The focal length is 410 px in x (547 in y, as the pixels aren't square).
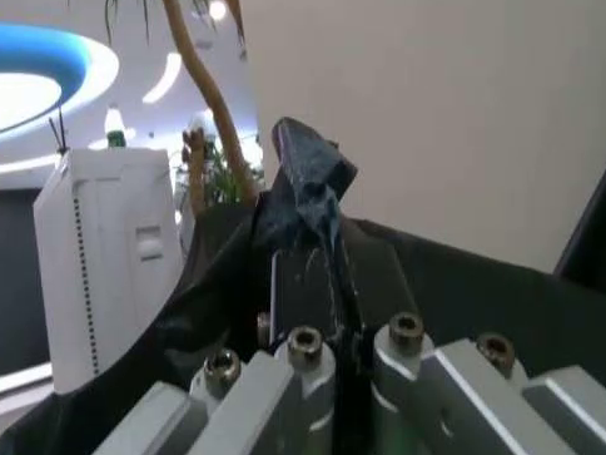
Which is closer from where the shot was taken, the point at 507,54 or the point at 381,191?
the point at 507,54

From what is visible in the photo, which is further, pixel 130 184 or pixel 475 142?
pixel 130 184

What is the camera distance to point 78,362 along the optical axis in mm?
1119

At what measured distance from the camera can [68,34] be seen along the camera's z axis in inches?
144.70

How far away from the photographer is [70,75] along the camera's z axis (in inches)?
158.81

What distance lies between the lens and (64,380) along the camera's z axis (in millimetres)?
1233

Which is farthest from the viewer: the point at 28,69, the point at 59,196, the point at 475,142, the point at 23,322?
the point at 23,322

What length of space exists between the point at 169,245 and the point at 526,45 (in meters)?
1.033

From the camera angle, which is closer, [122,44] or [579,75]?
[579,75]

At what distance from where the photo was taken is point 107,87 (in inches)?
178.05

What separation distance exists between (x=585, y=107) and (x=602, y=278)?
0.385 ft

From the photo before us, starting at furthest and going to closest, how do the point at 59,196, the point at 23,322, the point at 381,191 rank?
1. the point at 23,322
2. the point at 59,196
3. the point at 381,191

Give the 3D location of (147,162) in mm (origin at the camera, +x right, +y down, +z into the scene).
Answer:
(-467, -146, 1197)

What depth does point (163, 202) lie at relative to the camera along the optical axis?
1220mm

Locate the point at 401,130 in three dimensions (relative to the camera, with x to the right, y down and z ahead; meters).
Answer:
(0.122, -0.090, 0.518)

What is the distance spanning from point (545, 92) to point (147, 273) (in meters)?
1.034

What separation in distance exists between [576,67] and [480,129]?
93 mm

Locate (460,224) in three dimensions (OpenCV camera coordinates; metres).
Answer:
(0.178, -0.002, 0.474)

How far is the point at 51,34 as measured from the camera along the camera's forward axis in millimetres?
3573

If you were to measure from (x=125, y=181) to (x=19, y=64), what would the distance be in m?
3.318

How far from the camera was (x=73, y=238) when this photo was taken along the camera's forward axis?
1072mm

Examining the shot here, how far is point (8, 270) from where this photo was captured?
4938mm

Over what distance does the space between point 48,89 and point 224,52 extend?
6.319 ft
